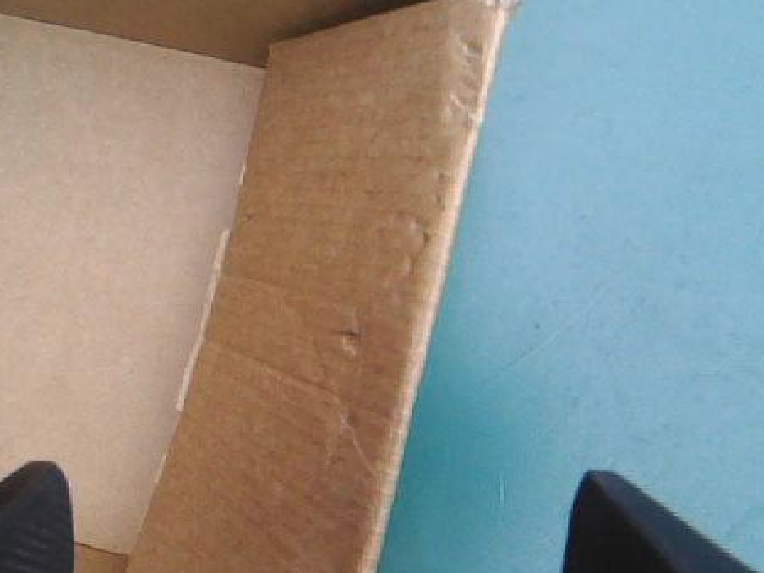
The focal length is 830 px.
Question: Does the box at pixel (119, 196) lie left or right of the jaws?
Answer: left

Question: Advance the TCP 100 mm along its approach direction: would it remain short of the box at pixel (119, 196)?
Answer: Yes.

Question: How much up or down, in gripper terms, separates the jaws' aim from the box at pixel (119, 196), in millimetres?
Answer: up: 4

